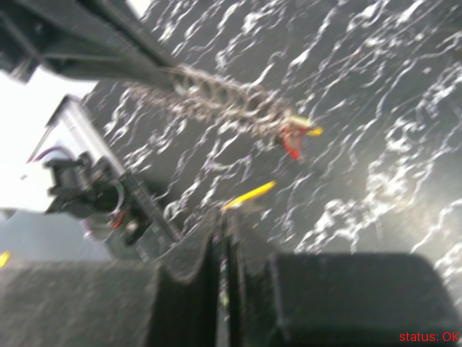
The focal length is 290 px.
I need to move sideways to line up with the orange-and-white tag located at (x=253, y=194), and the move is 4.4cm to the right.
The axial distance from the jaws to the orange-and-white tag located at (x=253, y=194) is 17.3cm.
